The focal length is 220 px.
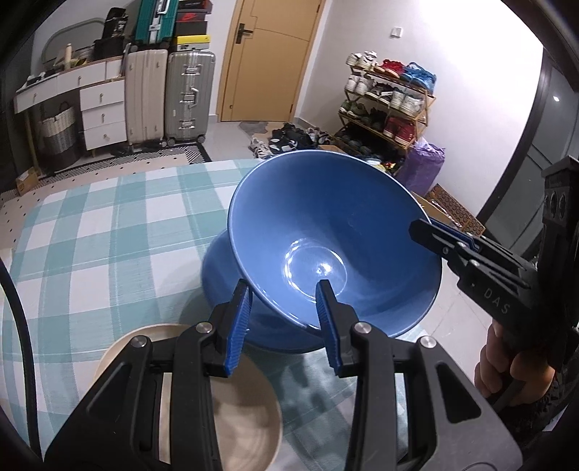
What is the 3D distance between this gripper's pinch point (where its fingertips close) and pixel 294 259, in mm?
87

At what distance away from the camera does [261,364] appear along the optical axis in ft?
0.865

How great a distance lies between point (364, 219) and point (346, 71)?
275.6 cm

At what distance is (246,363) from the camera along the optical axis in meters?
0.232

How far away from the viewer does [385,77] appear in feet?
4.605

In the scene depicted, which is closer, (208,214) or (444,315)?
(208,214)

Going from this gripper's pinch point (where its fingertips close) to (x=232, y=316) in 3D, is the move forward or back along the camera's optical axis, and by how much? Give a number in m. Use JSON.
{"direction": "back", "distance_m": 0.039}

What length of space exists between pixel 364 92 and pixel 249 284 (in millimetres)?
1984

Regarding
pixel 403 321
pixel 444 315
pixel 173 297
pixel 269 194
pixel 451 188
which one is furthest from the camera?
pixel 451 188

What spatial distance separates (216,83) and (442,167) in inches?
97.43

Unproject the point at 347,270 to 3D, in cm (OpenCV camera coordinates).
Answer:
(6.7, 4.7, 22.4)

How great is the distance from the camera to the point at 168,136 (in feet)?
5.383

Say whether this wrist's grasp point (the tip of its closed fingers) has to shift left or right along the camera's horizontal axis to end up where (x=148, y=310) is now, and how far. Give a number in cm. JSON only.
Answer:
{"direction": "left", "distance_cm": 21.0}

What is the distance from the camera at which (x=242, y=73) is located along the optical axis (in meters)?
2.093

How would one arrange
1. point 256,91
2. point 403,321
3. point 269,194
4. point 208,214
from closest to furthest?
point 403,321 < point 269,194 < point 208,214 < point 256,91

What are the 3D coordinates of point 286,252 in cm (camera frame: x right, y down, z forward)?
(0.2, 2.6, 21.5)

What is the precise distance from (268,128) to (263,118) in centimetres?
29.3

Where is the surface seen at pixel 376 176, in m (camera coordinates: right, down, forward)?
(0.100, -0.053, 0.221)

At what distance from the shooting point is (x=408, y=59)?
142.5 centimetres

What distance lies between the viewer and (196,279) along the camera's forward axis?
34.3cm

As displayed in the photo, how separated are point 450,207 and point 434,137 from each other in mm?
627

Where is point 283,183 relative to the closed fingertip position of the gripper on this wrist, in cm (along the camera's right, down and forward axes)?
(-0.1, -7.6, 7.7)

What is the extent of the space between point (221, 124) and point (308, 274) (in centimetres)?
262.9

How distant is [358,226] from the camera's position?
23.1 centimetres

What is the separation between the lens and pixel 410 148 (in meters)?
1.511

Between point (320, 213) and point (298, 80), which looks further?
point (298, 80)

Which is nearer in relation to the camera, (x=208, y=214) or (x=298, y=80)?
(x=208, y=214)
